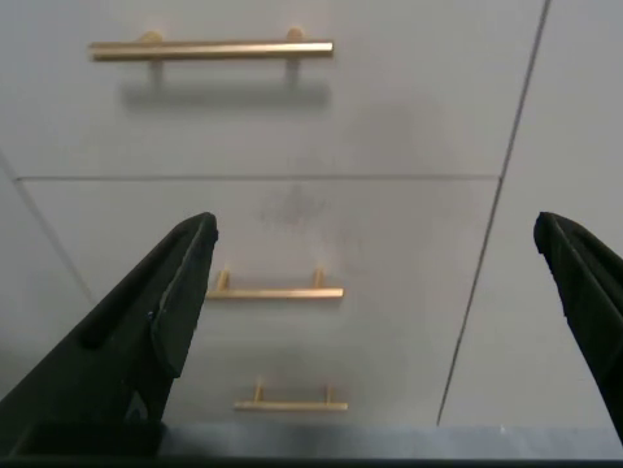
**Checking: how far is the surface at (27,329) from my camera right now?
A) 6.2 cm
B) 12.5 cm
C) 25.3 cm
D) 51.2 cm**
D

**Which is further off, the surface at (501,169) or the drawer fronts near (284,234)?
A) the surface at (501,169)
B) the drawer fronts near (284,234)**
B

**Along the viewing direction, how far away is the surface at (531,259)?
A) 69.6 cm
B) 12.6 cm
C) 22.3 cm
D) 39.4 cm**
D

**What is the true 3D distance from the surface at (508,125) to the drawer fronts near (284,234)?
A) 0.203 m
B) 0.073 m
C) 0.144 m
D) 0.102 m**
A

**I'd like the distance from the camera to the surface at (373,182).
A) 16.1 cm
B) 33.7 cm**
B

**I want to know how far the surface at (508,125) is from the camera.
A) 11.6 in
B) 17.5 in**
A

